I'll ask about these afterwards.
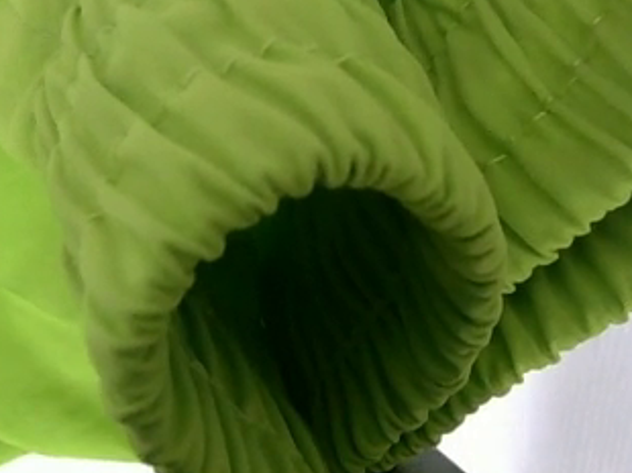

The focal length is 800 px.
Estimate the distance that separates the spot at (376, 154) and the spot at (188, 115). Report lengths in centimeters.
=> 1.6 centimetres
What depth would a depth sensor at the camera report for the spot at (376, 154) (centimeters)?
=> 7.1 centimetres
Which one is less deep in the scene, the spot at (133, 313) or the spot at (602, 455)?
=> the spot at (133, 313)
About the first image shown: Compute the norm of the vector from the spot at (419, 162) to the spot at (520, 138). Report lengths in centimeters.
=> 3.2 centimetres
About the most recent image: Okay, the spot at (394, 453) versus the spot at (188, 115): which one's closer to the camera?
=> the spot at (188, 115)
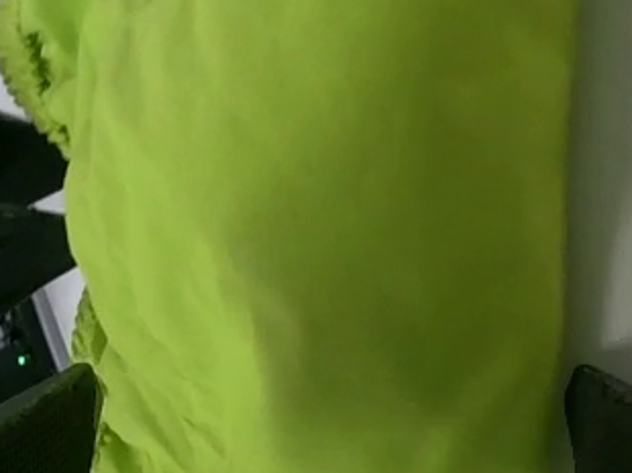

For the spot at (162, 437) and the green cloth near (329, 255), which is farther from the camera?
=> the spot at (162, 437)
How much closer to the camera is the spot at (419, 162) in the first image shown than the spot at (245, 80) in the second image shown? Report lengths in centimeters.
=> 7.7 centimetres
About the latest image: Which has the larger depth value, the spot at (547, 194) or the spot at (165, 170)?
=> the spot at (165, 170)
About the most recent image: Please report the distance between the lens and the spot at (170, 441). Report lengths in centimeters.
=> 25.5 centimetres
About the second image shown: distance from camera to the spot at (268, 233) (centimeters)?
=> 14.8 centimetres
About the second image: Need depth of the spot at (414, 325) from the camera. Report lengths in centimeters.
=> 13.9 centimetres
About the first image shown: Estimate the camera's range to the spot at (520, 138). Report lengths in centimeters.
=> 10.1 centimetres
